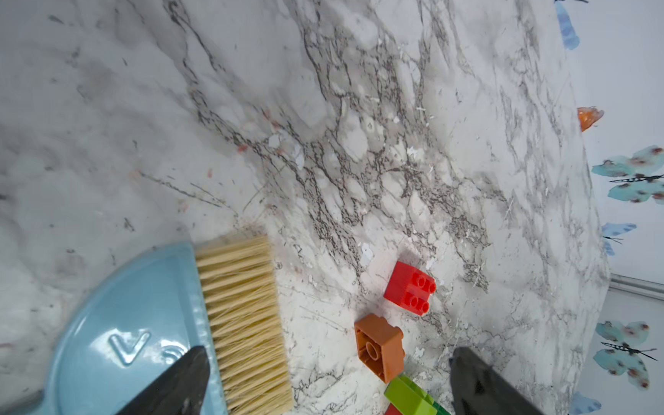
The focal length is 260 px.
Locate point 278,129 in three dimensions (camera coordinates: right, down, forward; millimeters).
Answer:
(-32, -44, 156)

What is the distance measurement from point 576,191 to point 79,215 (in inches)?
24.78

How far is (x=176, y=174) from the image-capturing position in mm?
129

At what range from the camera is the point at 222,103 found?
0.138 metres

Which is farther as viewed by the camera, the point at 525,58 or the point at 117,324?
the point at 525,58

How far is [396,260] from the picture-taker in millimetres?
222

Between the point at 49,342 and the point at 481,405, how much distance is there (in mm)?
169

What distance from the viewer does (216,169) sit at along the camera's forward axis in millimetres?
139

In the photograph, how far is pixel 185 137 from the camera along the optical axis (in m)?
0.130

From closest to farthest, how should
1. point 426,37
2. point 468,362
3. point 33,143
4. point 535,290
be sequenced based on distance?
point 468,362 < point 33,143 < point 426,37 < point 535,290

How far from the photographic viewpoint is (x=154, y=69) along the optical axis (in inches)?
4.76

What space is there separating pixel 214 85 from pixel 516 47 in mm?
329

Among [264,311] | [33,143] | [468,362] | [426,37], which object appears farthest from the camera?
[426,37]

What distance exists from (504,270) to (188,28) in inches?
15.34

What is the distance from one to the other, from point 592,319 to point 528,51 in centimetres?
62.8

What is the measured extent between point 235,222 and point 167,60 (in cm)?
8.1

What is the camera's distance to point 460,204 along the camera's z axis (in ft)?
0.866

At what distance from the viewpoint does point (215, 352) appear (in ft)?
0.463

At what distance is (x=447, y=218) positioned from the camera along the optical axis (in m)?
0.255

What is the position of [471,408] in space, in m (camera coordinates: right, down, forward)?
(0.043, 0.058, 0.078)

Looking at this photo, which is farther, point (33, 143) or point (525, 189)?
point (525, 189)

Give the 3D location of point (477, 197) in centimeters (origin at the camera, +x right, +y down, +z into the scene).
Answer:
(15.7, -0.9, 28.0)
